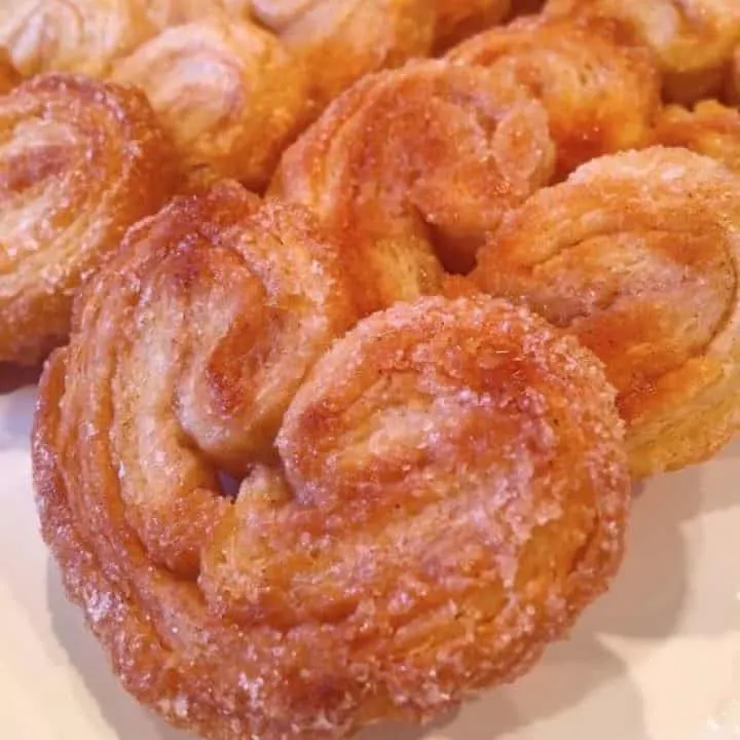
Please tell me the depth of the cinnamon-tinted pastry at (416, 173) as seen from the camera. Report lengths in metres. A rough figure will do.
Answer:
I'd estimate 0.20 m.
